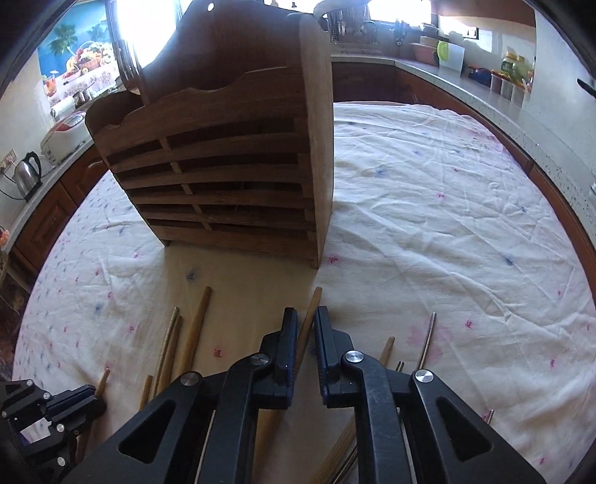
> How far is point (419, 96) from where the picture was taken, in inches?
23.2 inches, roughly.
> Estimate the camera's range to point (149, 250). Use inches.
Close to 6.9 inches.
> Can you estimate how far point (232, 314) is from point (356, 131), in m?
Just about 0.264 metres.
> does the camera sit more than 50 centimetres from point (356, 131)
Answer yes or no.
no
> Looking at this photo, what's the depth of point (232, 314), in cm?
It's roughly 13.4 centimetres from the lens.
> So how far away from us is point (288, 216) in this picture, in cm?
I'd estimate 11.9 centimetres.
